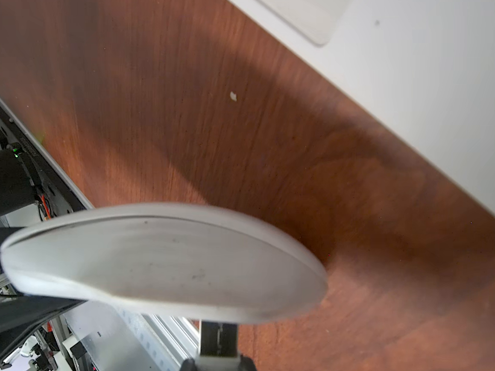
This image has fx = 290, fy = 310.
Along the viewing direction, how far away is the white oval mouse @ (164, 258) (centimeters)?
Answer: Close to 8.3 cm.
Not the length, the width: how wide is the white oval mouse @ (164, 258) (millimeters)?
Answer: Looks like 31 mm.
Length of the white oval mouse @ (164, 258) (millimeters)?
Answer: Probably 105 mm.
